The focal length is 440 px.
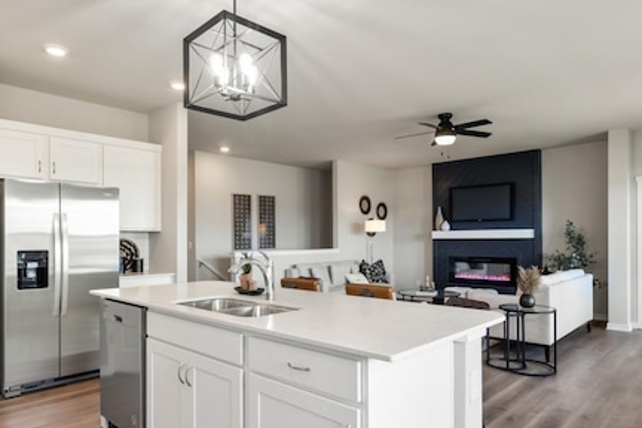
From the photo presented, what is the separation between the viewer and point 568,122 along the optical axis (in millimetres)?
5680

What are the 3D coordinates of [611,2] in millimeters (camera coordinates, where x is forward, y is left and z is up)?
(2838, -1740, 1262)

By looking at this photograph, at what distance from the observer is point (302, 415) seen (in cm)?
153

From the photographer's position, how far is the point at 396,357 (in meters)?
1.28

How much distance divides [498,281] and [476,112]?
142 inches

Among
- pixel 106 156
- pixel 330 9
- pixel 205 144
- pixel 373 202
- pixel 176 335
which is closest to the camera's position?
pixel 176 335

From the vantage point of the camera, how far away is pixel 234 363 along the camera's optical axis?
5.93 feet

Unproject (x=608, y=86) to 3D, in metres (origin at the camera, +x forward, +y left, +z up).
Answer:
(4.35, -2.67, 1.17)

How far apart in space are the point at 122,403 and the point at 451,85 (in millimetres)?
3750

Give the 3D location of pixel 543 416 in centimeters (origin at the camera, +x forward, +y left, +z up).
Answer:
(303, -153, -140)

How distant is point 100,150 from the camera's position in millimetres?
4217

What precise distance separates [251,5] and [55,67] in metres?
1.96

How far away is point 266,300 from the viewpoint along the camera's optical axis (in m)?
2.52

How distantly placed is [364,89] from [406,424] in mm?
3431

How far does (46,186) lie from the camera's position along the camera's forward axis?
352cm

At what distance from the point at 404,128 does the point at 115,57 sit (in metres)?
3.61

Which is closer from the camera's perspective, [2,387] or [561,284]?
[2,387]

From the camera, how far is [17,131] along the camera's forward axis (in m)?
3.70

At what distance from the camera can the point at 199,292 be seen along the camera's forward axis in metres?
2.85

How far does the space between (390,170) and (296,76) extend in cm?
548

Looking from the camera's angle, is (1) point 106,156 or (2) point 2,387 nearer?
(2) point 2,387

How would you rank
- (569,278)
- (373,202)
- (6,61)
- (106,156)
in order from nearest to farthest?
(6,61), (106,156), (569,278), (373,202)

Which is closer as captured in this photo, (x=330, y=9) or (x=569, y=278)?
(x=330, y=9)
